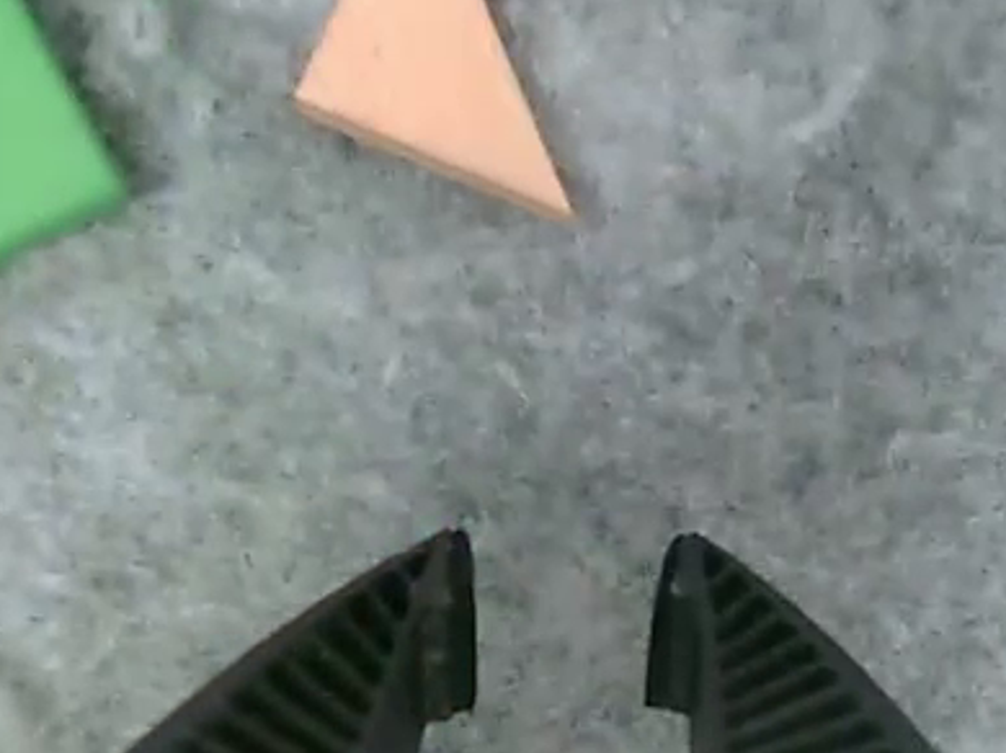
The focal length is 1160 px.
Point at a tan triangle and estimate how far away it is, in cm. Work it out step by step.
Location: (429, 47)
Endpoints: (302, 109), (497, 27)
Size in pixels = √((497 − 302)² + (109 − 27)²) = 212 px
True size ≈ 2.5 cm
Distance from the camera = focal length × true size ÷ size in pixels = 1160 × 2.5 ÷ 212 = 13.7 cm
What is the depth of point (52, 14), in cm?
13.6
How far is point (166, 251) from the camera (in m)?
0.139
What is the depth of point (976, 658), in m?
0.159
